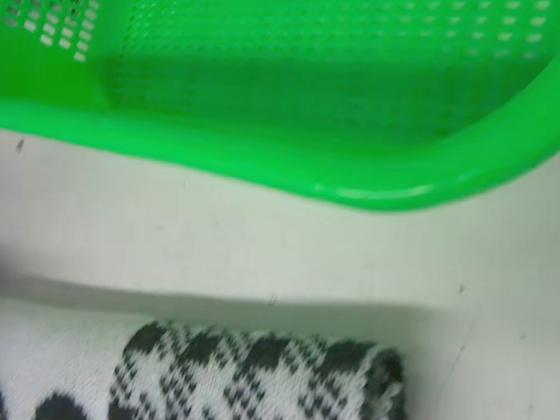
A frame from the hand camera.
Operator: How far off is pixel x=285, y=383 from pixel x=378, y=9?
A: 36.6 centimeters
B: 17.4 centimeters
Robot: B: 17.4 centimeters
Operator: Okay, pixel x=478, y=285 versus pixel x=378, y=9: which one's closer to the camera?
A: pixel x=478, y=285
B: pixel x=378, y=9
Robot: A: pixel x=478, y=285
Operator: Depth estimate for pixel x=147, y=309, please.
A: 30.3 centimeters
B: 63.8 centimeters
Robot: A: 30.3 centimeters
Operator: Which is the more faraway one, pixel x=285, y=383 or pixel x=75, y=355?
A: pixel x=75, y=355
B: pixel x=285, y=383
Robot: A: pixel x=75, y=355
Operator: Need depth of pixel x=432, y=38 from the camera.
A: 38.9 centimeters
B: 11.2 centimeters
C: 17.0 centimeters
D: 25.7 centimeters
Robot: D: 25.7 centimeters
